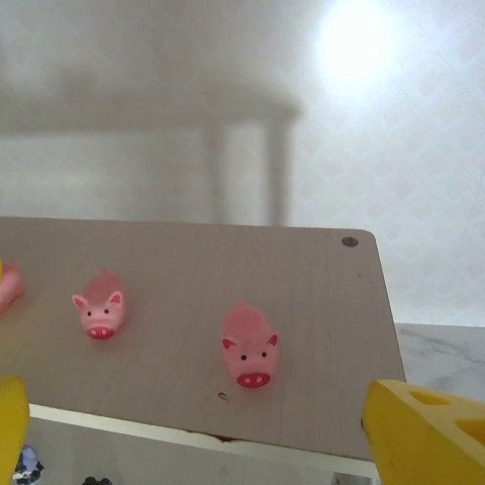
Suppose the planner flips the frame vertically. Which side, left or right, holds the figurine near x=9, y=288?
Left.
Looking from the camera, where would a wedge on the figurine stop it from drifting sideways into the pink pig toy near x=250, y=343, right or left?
Right.
